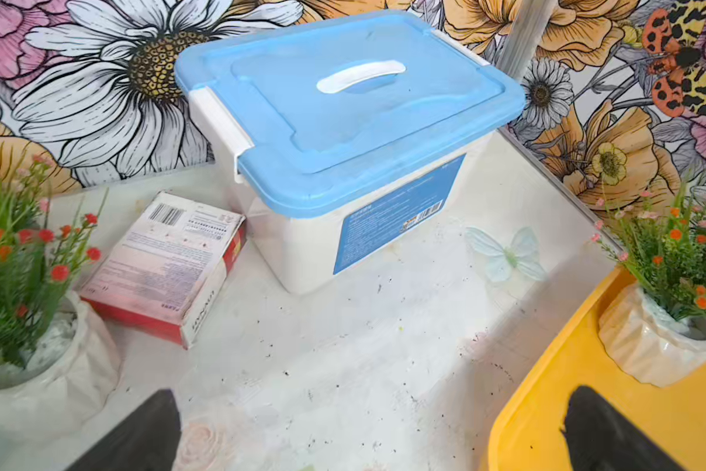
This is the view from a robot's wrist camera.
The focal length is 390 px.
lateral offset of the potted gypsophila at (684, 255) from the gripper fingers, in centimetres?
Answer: For the potted gypsophila at (684, 255): 30.0 cm to the right.
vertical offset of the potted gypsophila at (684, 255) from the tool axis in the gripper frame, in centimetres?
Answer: The up/down move of the end effector in its own frame that lines it up with the potted gypsophila at (684, 255) is 13.9 cm down.
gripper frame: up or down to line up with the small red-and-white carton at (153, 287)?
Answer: In gripper coordinates, pointing straight at the small red-and-white carton at (153, 287) requires the gripper to move down.
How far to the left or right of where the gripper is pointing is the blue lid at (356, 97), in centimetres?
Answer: Something like 2.1 cm to the left.
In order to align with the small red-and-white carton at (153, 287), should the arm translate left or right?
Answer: The small red-and-white carton at (153, 287)? left.
